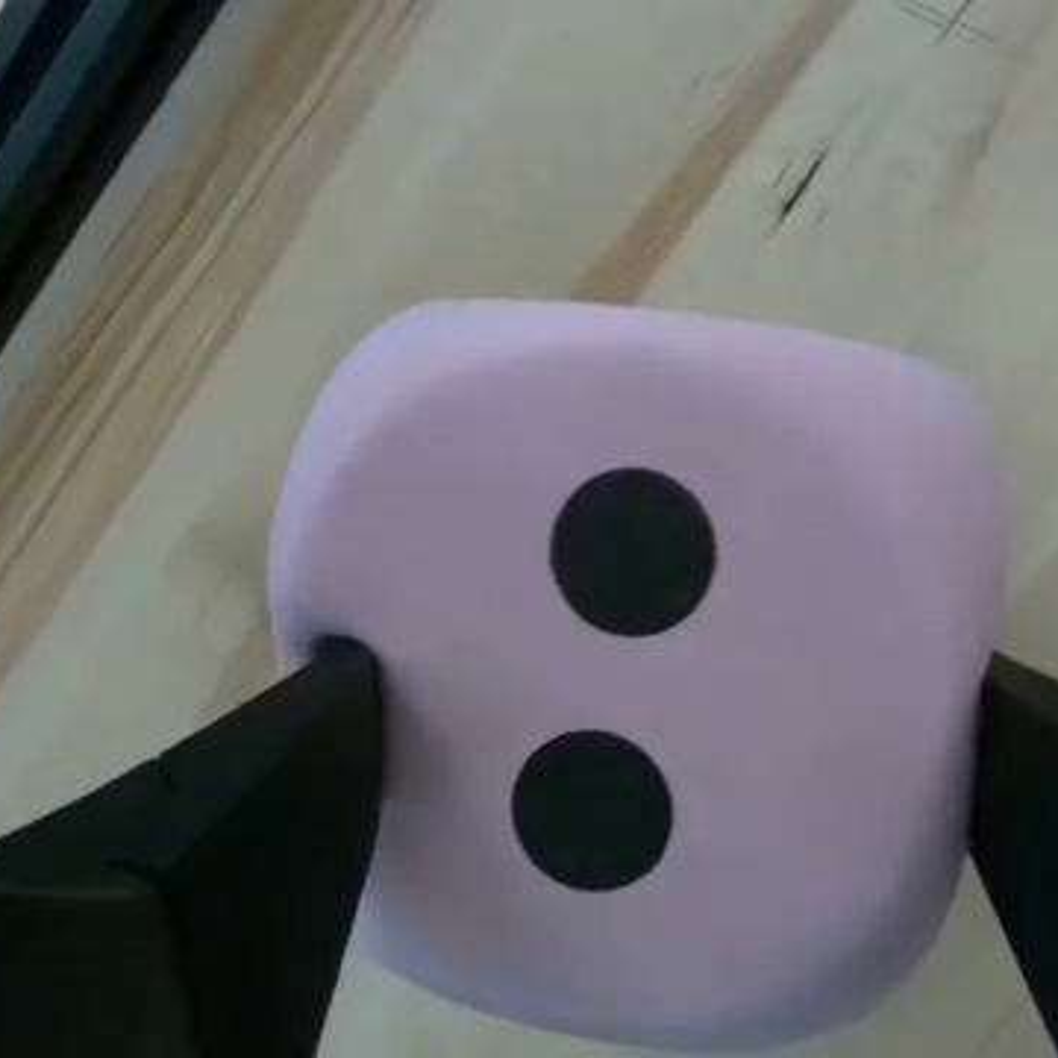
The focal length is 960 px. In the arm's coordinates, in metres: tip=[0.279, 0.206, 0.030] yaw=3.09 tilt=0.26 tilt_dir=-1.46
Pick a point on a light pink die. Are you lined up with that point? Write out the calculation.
Light pink die: at (630, 706)
Where the gripper would land: (665, 702)
Gap right in the picture ≈ -0.004 m
Gap up in the picture ≈ 0.004 m
Picture right, in the arm's axes = (cos(yaw), sin(yaw)) = (cos(3.09), sin(3.09)) = (-0.999, 0.052)
Picture up, in the arm's axes = (-sin(yaw), cos(yaw)) = (-0.052, -0.999)
Move = gap right × picture right + gap up × picture up = -0.004 × (-0.999, 0.052) + 0.004 × (-0.052, -0.999) = (0.004, -0.004) m
New position = tip + move = (0.279, 0.206) + (0.004, -0.004) = (0.283, 0.202) m
Distance to move = √(0.004² + (-0.004)²) = 0.006 m
Lined up (within 0.02 m)? 0.006 < 0.02, so yes
